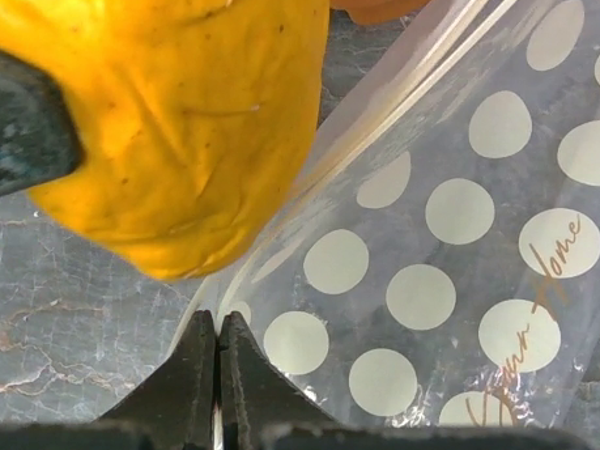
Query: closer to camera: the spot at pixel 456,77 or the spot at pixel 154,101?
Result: the spot at pixel 154,101
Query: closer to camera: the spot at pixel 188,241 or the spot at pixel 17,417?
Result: the spot at pixel 188,241
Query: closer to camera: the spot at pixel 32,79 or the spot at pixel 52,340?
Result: the spot at pixel 32,79
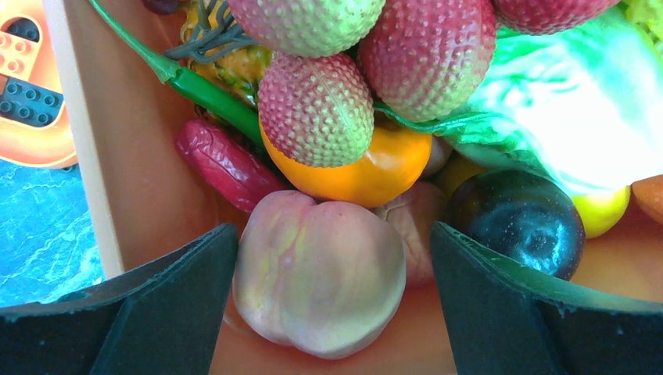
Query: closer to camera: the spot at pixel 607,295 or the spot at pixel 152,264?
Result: the spot at pixel 607,295
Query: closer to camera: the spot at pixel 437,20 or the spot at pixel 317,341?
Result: the spot at pixel 437,20
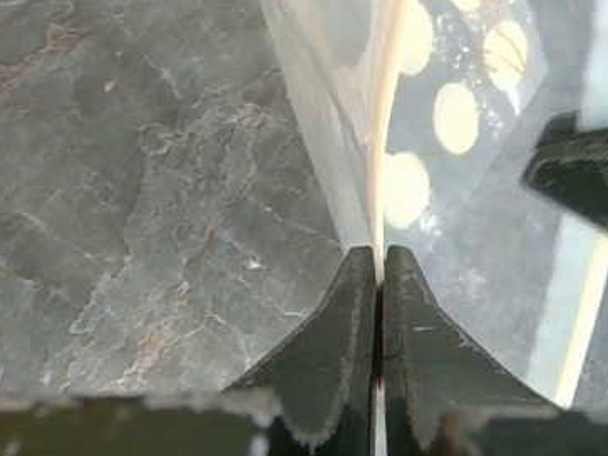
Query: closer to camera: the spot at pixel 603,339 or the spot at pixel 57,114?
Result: the spot at pixel 57,114
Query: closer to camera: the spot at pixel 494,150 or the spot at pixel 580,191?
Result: the spot at pixel 580,191
